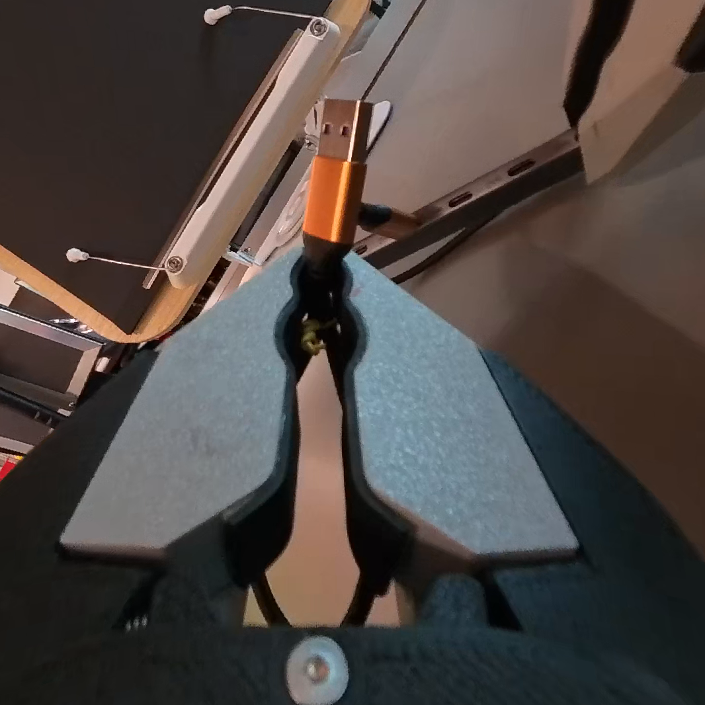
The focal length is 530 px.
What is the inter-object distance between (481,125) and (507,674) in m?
0.283

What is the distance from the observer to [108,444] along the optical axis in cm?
7.7

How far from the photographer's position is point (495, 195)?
0.176 meters

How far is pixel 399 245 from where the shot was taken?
7.49 inches

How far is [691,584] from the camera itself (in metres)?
0.066

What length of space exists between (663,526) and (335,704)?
46mm

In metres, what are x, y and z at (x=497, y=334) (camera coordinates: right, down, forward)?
(0.052, -0.009, 0.198)

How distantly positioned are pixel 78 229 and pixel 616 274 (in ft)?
1.204

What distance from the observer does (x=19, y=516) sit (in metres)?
0.068

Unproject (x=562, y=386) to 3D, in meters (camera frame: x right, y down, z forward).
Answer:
(0.062, 0.008, 0.165)

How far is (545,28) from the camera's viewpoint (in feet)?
0.900

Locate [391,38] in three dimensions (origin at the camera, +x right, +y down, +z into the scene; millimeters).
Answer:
(42, -352, 557)

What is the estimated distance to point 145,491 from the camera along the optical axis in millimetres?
72

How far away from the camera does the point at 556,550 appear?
6.9 centimetres

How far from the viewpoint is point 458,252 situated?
0.809 feet
